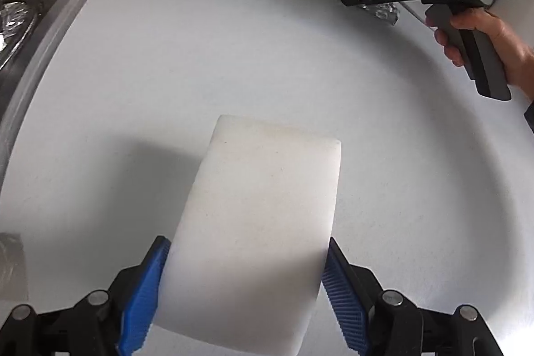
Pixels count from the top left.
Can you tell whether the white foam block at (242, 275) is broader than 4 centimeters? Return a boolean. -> True
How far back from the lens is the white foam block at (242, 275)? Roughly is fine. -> Roughly 4 inches.
